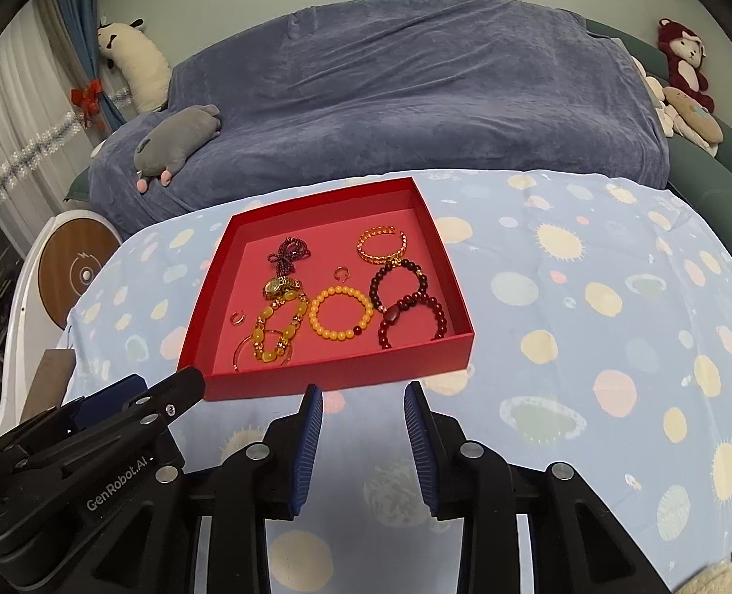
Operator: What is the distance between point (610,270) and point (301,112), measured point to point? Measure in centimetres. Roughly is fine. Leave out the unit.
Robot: 119
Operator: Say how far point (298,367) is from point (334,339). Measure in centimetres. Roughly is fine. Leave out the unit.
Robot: 7
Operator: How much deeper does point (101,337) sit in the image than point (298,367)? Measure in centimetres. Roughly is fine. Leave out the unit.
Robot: 14
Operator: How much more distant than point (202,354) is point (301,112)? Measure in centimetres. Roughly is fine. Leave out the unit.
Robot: 80
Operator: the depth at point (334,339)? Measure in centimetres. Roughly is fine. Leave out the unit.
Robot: 27
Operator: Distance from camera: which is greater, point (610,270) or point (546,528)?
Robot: point (610,270)
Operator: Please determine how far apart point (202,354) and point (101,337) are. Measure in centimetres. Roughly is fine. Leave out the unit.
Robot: 27
